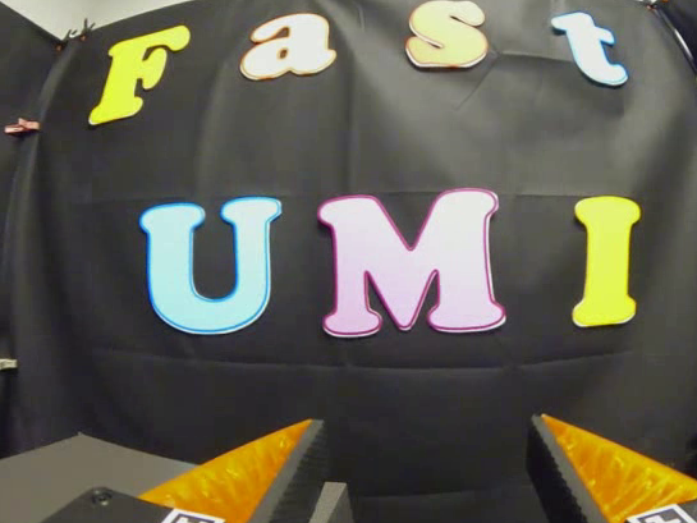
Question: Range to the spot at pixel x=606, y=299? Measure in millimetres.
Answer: 710 mm

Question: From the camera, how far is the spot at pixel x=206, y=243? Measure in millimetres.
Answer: 820 mm

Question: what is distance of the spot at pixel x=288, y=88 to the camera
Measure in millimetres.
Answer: 835 mm

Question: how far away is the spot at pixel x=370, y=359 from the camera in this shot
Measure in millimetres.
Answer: 765 mm

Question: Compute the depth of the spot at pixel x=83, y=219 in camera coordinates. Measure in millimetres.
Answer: 844 mm

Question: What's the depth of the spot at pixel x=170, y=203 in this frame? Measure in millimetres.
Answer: 832 mm

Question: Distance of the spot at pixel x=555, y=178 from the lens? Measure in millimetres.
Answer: 751 mm

